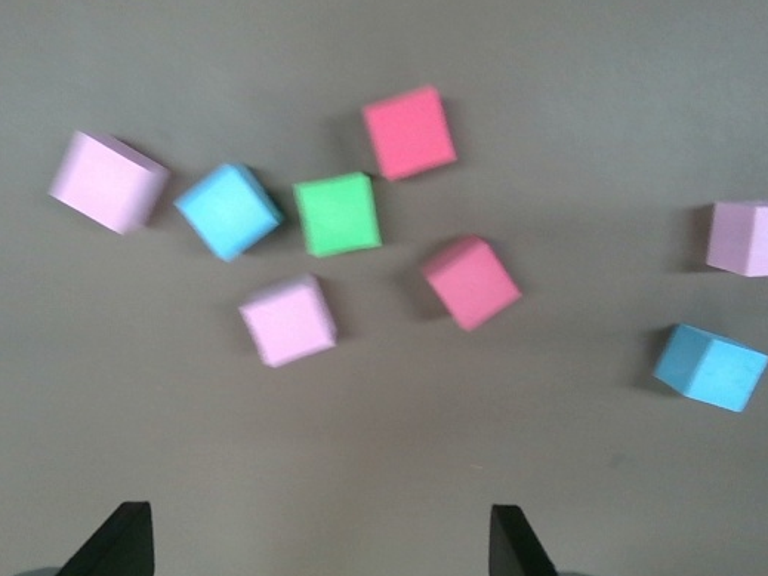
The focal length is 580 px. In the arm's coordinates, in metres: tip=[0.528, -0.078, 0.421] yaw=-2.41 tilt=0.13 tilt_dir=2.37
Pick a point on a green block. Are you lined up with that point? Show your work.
Green block: pixel (338, 206)
Where the gripper would land: (342, 290)
Error right in the picture ≈ -0.001 m
Error up in the picture ≈ 0.084 m
Picture right, in the arm's axes = (cos(yaw), sin(yaw)) = (cos(-2.41), sin(-2.41)) = (-0.744, -0.668)
Picture up, in the arm's axes = (-sin(yaw), cos(yaw)) = (0.668, -0.744)
Move = error right · picture right + error up · picture up = -0.001 · (-0.744, -0.668) + 0.084 · (0.668, -0.744) = (0.057, -0.062) m
New position = tip + move = (0.528, -0.078) + (0.057, -0.062) = (0.585, -0.140) m
Length of the move = √(0.057² + (-0.062)²) = 0.084 m
Lined up (within 0.02 m)? 0.084 ≥ 0.02, so no
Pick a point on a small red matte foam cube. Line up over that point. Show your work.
Small red matte foam cube: pixel (406, 125)
Where the gripper would land: (342, 290)
Error right in the picture ≈ 0.057 m
Error up in the picture ≈ 0.150 m
Picture right, in the arm's axes = (cos(yaw), sin(yaw)) = (cos(-2.41), sin(-2.41)) = (-0.744, -0.668)
Picture up, in the arm's axes = (-sin(yaw), cos(yaw)) = (0.668, -0.744)
Move = error right · picture right + error up · picture up = 0.057 · (-0.744, -0.668) + 0.150 · (0.668, -0.744) = (0.058, -0.150) m
New position = tip + move = (0.528, -0.078) + (0.058, -0.150) = (0.586, -0.228) m
Length of the move = √(0.058² + (-0.150)²) = 0.161 m
Lined up before the move (within 0.02 m)? 0.161 ≥ 0.02, so no
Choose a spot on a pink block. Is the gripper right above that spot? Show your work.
Pink block: pixel (113, 184)
Where the gripper would land: (342, 290)
Error right in the picture ≈ -0.195 m
Error up in the picture ≈ 0.108 m
Picture right, in the arm's axes = (cos(yaw), sin(yaw)) = (cos(-2.41), sin(-2.41)) = (-0.744, -0.668)
Picture up, in the arm's axes = (-sin(yaw), cos(yaw)) = (0.668, -0.744)
Move = error right · picture right + error up · picture up = -0.195 · (-0.744, -0.668) + 0.108 · (0.668, -0.744) = (0.217, 0.050) m
New position = tip + move = (0.528, -0.078) + (0.217, 0.050) = (0.745, -0.028) m
Length of the move = √(0.217² + 0.050²) = 0.223 m
Lined up (within 0.02 m)? 0.223 ≥ 0.02, so no
